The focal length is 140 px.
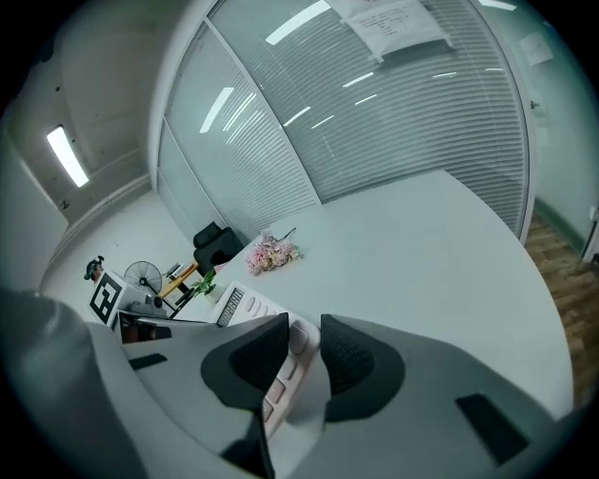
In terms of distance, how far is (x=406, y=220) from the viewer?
29.3cm

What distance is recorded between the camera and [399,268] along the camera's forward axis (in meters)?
0.204

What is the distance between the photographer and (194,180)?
4.360 ft

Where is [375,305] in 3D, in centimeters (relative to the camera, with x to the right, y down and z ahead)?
(10.7, 9.2, 17.7)

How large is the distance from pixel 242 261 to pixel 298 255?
36.7 cm

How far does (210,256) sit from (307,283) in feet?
4.407

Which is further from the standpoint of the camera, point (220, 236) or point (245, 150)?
point (220, 236)

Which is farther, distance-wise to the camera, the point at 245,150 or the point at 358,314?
the point at 245,150

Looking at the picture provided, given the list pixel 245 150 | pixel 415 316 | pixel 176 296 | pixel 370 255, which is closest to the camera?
pixel 415 316

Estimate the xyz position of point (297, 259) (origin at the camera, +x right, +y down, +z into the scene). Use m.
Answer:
(-0.005, 0.056, 0.401)

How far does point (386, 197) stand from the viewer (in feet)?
1.484

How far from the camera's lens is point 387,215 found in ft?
1.160

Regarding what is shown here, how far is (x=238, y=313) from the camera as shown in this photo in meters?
0.153

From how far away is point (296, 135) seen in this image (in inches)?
25.78

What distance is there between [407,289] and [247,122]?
1057 millimetres

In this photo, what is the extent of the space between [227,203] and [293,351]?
1.426m

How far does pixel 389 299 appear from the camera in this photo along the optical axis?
172 mm

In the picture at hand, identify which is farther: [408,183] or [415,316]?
[408,183]

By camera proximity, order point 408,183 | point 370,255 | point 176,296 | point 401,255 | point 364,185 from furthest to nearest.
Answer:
point 176,296 > point 364,185 > point 408,183 > point 370,255 > point 401,255

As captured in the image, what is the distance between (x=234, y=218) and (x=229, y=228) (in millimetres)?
149

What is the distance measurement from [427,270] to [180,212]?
3.086 m

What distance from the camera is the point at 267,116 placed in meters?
0.643

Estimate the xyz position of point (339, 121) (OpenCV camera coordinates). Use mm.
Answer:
(176, -532, 531)
